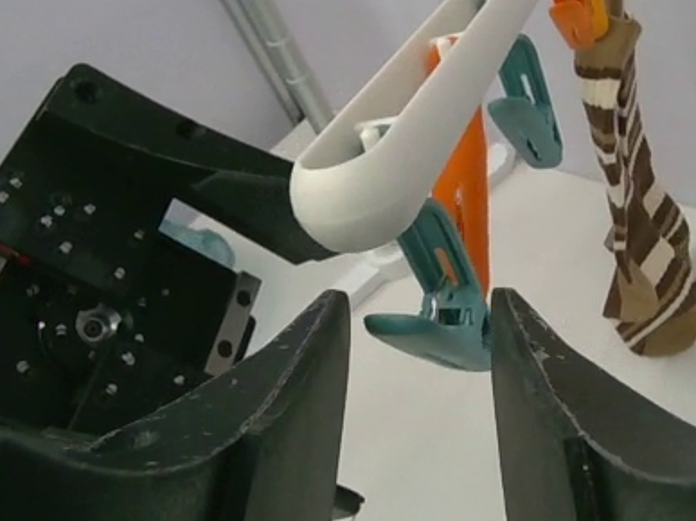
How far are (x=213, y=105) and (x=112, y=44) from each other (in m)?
0.166

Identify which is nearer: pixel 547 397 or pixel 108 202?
pixel 547 397

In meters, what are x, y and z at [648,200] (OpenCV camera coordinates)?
(0.198, -0.039, 0.444)

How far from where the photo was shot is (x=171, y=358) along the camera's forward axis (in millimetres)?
239

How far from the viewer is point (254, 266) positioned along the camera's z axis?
0.879 meters

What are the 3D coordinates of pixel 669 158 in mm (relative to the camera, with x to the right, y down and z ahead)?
(306, -96, 634)

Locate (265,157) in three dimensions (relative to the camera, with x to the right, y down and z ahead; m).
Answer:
(-0.025, -0.032, 0.222)

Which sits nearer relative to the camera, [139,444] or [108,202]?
[139,444]

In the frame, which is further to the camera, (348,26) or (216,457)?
(348,26)

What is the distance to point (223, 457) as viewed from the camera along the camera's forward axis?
0.231 ft

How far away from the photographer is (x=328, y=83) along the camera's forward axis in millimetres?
1001

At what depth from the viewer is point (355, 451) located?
0.646 m

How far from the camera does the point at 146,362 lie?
0.234m

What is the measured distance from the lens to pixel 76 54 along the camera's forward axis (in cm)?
89.8

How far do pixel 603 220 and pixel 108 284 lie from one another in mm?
578

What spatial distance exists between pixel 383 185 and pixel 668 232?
40.6cm

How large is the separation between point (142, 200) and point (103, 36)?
2.492ft

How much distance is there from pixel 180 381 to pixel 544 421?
0.175 metres

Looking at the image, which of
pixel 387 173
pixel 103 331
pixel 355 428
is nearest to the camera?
pixel 387 173

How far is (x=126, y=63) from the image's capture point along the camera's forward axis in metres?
0.941

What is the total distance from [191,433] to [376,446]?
1.902ft

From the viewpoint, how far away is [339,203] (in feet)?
0.409

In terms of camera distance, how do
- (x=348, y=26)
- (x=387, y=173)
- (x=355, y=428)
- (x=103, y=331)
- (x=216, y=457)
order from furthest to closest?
1. (x=348, y=26)
2. (x=355, y=428)
3. (x=103, y=331)
4. (x=387, y=173)
5. (x=216, y=457)
